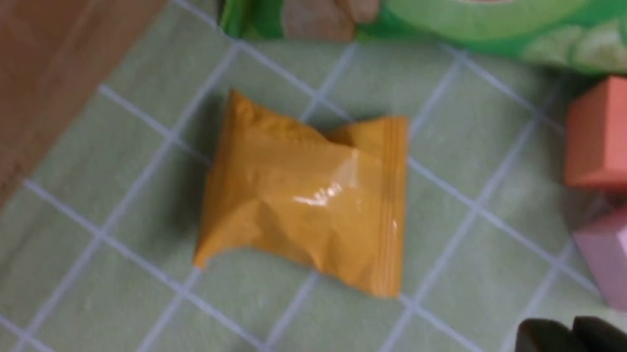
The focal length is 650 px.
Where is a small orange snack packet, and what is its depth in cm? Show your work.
Position in the image: (305, 192)
Edges: (207, 177), (404, 209)
Apparent span = √((404 − 207)² + (209 − 177)²) = 200 px
True span ≈ 8.0 cm
Distance from the camera = focal length × true span / apparent span = 650 × 8.0 / 200 = 26.0 cm
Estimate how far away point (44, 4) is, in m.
0.19
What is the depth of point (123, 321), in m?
0.27
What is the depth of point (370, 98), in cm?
28.8
